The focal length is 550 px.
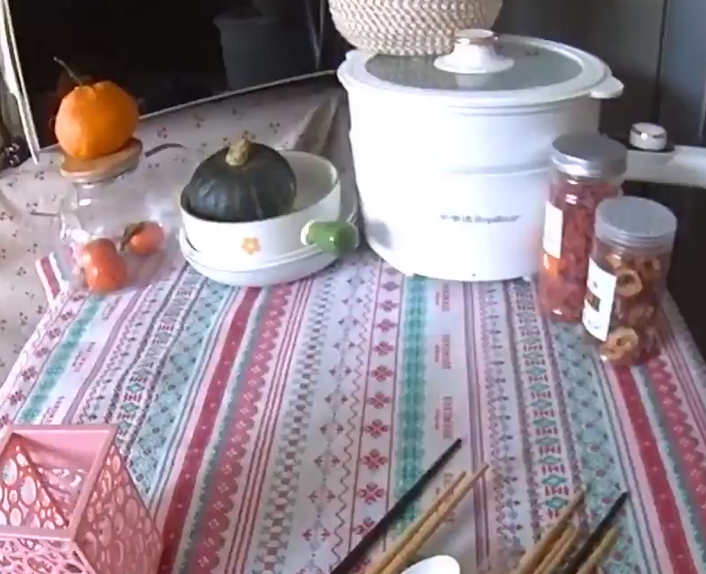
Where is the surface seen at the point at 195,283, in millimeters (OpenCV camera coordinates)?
(-153, -6, 621)

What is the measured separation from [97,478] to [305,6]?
0.607m

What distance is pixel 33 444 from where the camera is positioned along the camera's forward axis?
33.7 cm

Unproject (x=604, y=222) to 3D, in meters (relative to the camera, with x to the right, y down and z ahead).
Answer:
(0.170, -0.047, 0.424)

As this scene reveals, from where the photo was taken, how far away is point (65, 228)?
60.8 centimetres

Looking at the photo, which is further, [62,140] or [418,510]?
[62,140]

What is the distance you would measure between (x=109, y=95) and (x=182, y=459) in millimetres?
349

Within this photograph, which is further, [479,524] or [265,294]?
[265,294]

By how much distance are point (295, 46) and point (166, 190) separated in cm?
24.3

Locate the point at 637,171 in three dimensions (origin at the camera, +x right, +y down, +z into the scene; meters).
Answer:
(0.254, -0.111, 0.551)

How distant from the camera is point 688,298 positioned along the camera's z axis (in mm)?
744

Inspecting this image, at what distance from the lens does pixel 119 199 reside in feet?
2.002

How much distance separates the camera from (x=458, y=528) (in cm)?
36.6

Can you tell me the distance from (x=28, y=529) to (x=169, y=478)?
0.510ft

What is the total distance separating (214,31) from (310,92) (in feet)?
0.535

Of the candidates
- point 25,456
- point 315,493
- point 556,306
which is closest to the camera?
point 25,456

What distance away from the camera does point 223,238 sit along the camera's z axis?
56.6cm

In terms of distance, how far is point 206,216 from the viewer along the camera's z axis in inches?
22.87

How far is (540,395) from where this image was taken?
0.456 m

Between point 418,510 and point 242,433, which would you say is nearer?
point 418,510

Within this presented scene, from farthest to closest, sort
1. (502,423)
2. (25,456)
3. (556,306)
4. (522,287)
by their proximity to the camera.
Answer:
(522,287) → (556,306) → (502,423) → (25,456)

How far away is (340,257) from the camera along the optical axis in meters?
0.640
